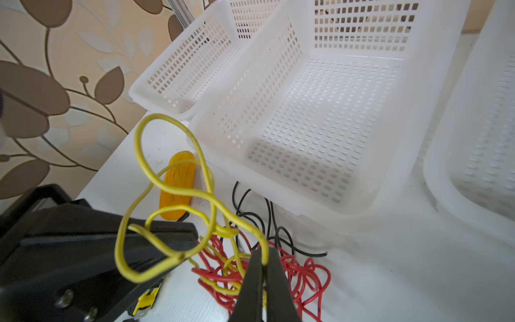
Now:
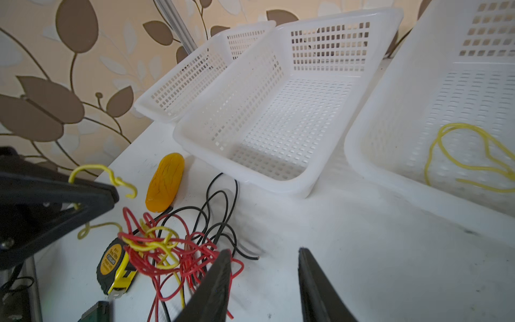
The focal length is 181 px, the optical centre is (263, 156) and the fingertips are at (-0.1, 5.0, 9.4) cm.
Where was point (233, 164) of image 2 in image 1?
[263, 179]
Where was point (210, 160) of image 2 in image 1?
[232, 171]
